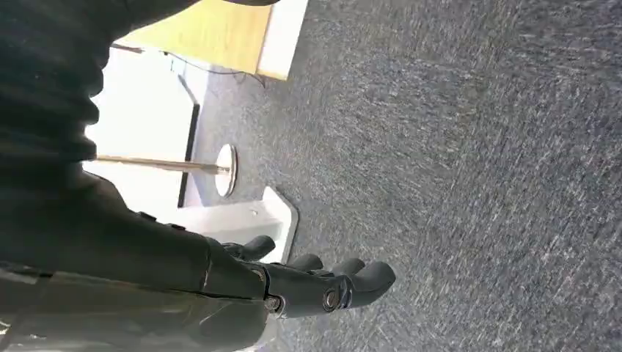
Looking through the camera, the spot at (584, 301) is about 38.5 cm away.
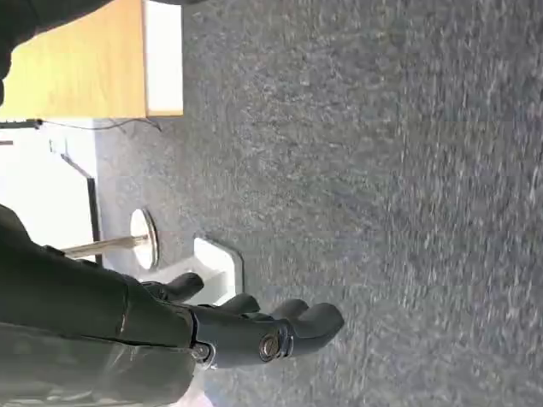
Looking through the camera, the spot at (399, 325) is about 60.0 cm away.
